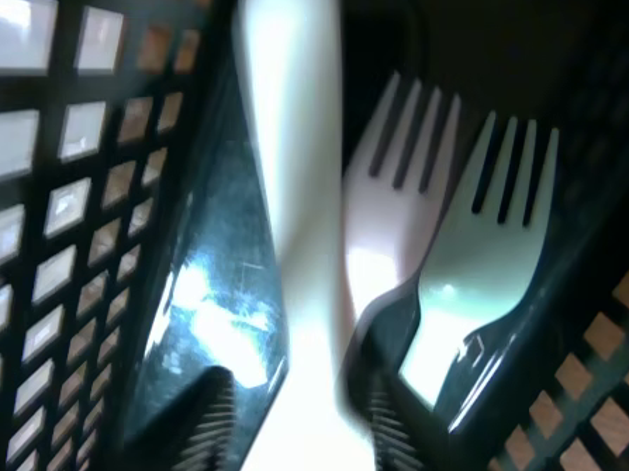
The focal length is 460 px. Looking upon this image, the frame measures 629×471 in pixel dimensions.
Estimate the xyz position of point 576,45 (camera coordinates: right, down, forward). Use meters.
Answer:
(0.059, -0.043, 0.104)

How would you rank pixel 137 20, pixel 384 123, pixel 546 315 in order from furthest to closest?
1. pixel 546 315
2. pixel 384 123
3. pixel 137 20

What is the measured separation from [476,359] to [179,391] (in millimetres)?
91

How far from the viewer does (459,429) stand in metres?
0.139

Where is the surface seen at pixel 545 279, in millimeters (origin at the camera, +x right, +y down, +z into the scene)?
(61, 12, 123)

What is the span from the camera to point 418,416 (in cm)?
7.4

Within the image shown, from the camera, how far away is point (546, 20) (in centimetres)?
10.3

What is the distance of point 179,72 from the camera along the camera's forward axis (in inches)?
3.84

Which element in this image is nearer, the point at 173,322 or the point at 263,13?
the point at 263,13

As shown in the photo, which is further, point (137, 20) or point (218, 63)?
point (218, 63)

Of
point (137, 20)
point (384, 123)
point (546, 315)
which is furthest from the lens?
point (546, 315)

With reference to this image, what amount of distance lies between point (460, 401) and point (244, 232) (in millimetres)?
82

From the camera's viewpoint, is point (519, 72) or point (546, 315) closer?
point (519, 72)

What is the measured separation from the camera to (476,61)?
0.337 ft

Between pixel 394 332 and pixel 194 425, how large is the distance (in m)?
0.067

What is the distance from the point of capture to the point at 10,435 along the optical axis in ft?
0.298

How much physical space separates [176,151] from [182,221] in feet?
0.068

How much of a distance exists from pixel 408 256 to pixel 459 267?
1.3cm

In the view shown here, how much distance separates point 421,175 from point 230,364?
0.080 meters

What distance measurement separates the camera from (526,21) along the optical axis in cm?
10.2

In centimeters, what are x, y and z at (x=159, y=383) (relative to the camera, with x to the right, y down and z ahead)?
(-4.9, 4.7, 14.3)

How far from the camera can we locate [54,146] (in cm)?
6.6

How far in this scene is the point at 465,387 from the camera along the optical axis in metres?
0.135
